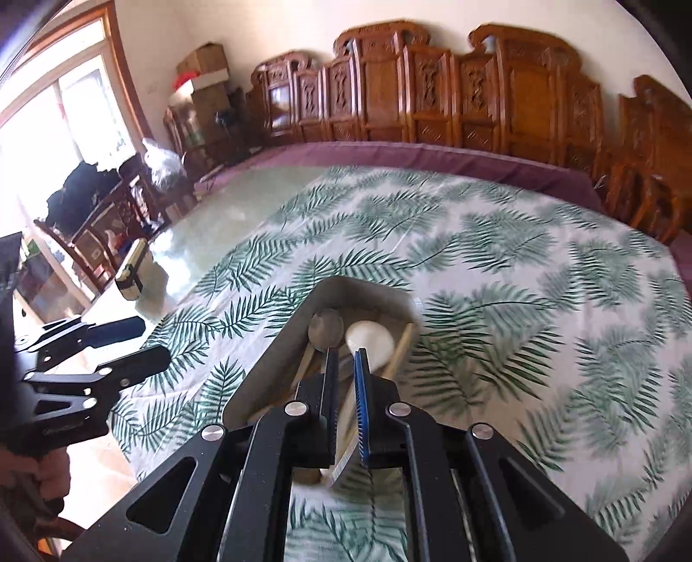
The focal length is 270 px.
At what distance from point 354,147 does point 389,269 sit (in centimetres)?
104.4

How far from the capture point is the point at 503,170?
77.2 centimetres

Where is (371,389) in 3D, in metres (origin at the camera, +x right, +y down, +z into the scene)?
(0.010, 0.036, 0.093)

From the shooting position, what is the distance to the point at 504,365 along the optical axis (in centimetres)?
24.1

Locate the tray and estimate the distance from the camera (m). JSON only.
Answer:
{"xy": [277, 346], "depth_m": 0.262}

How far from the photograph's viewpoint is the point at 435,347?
10.89 inches

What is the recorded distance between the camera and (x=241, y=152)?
5.117ft

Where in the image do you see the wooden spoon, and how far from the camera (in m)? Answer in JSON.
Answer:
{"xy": [327, 331], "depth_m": 0.291}

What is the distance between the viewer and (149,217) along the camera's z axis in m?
1.179

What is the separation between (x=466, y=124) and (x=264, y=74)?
1.324 m

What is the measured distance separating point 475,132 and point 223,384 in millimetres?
1252

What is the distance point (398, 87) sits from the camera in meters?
0.976

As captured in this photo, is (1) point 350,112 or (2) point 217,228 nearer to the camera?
(2) point 217,228

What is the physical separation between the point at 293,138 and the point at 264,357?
1603mm

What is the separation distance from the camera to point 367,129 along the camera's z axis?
1.190 metres

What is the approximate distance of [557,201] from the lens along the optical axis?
0.421 meters

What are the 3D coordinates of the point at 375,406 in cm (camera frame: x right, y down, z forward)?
(1.1, 3.9, 8.5)

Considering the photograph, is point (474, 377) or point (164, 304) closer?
point (474, 377)
